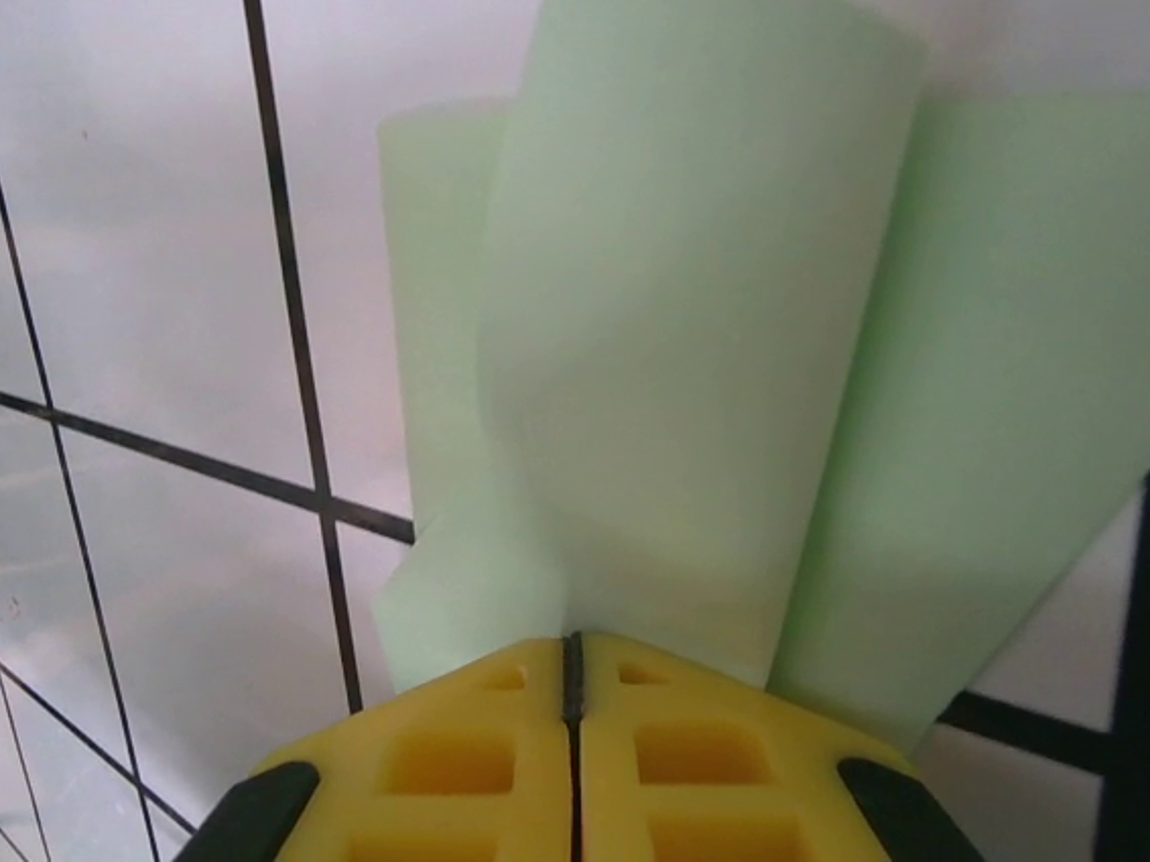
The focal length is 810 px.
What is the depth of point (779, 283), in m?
0.071
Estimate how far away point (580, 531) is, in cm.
9.1
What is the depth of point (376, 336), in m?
0.104
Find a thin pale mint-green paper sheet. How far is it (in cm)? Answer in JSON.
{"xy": [1031, 364], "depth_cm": 5.9}
